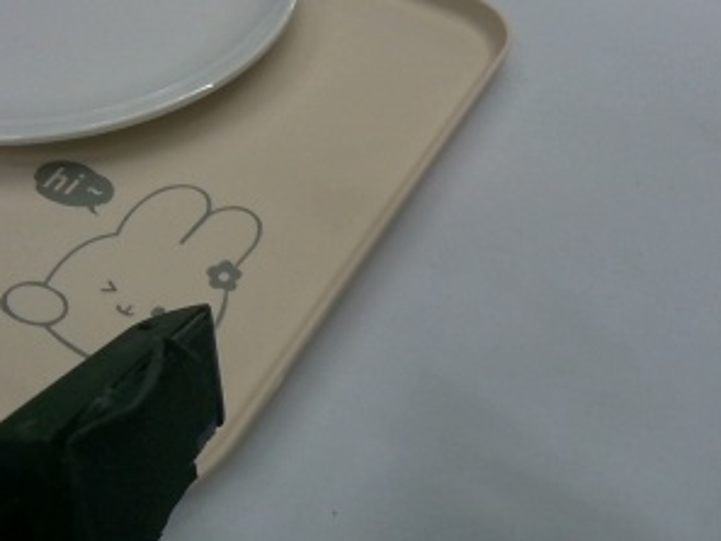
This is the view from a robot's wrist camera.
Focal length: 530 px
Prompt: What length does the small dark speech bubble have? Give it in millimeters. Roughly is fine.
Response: 31 millimetres

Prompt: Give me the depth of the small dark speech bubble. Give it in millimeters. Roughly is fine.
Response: 197 millimetres

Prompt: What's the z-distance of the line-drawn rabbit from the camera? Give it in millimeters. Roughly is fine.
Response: 178 millimetres

